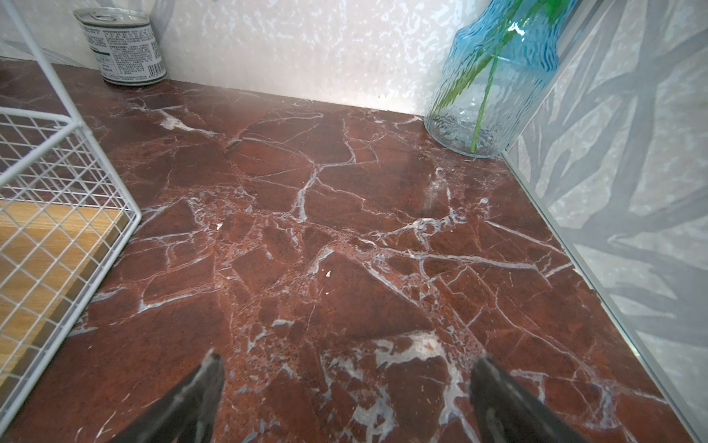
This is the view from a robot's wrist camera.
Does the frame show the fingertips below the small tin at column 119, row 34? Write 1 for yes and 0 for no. 1
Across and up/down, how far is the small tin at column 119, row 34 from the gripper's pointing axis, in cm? left 27.0 centimetres / up 14.3 centimetres
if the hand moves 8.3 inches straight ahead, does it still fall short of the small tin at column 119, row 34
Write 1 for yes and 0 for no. 1
